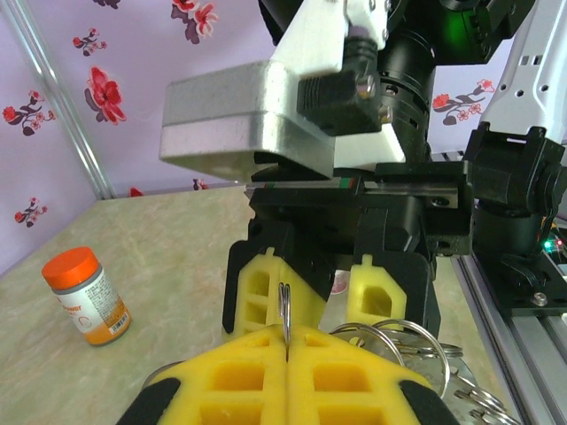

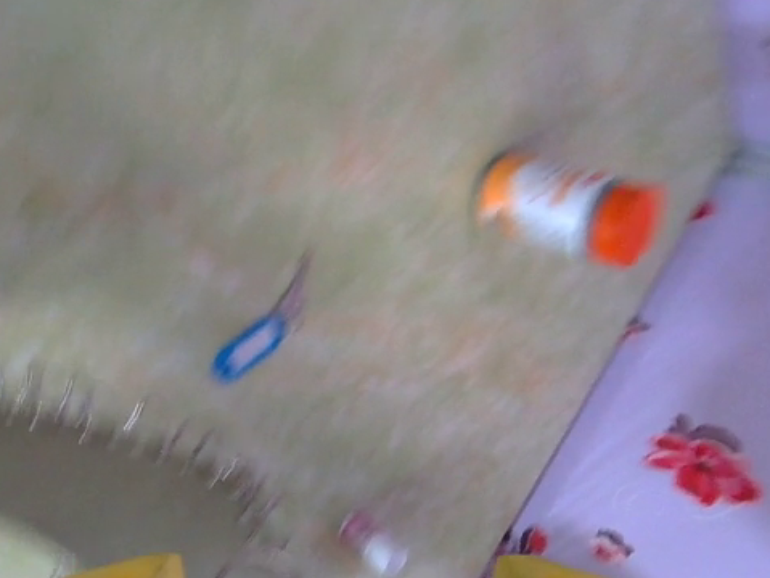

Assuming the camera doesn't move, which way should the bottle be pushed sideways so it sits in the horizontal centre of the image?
Left.

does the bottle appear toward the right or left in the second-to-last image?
Left.

